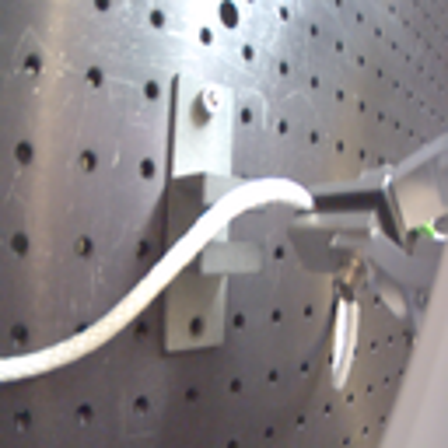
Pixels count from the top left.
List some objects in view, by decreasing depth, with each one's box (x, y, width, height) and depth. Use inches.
1. metal bracket: [164, 77, 98, 277], 6.2 in
2. silver screw: [200, 84, 24, 32], 6.1 in

